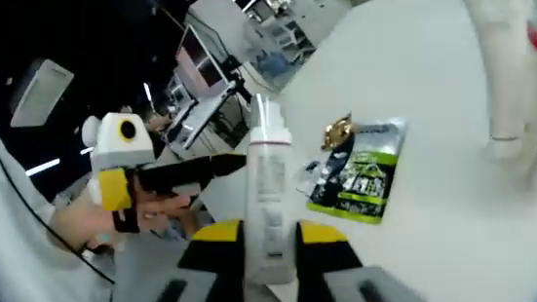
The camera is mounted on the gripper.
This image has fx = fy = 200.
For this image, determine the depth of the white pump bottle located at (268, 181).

about 10.9 cm

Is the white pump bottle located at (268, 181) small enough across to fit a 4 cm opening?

yep

